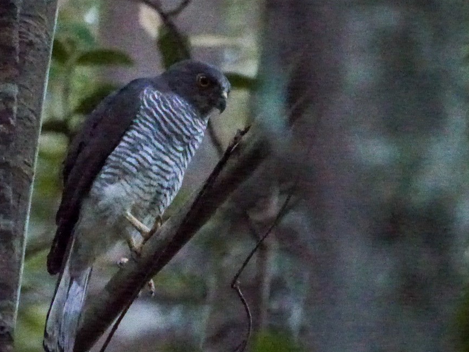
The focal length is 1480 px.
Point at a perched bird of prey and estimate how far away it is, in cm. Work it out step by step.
Position in the image: (124, 180)
Opposite edges: (43, 345), (189, 60)
Apparent size = √((189 - 43)² + (345 - 60)²) = 320 px
Actual size ≈ 29.0 cm
Distance = focal length · actual size / apparent size = 1480 · 29.0 / 320 = 134.1 cm
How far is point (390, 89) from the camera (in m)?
0.623
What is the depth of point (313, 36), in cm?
62.5
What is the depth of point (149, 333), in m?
1.320
